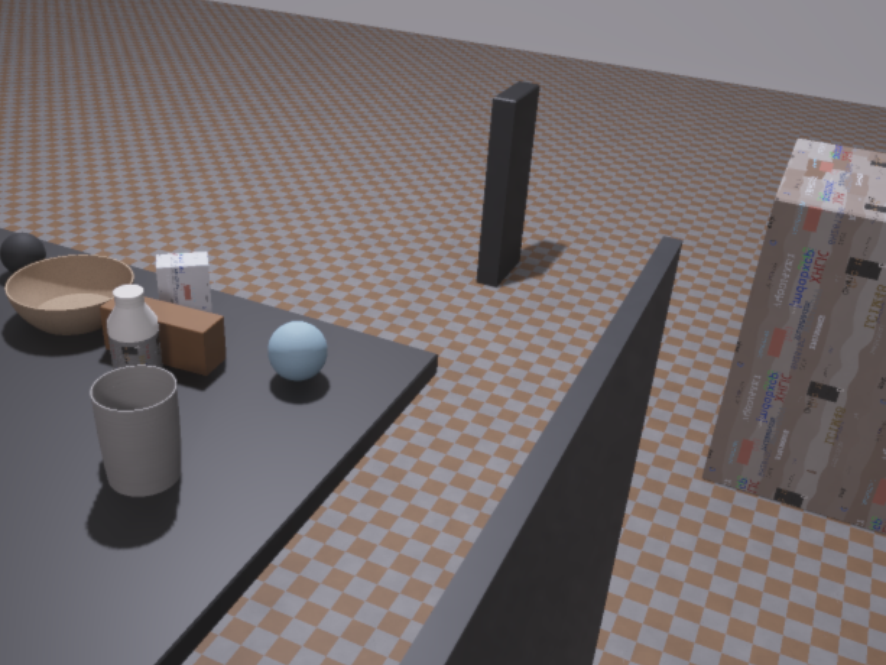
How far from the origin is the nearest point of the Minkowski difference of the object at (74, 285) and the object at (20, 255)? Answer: 1.8 in.
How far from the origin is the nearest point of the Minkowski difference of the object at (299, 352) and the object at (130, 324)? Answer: 4.5 in.
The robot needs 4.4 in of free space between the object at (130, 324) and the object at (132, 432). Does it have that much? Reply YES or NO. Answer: NO.
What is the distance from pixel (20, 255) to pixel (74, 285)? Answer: 3.3 in.
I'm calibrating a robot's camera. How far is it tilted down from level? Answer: 30°.
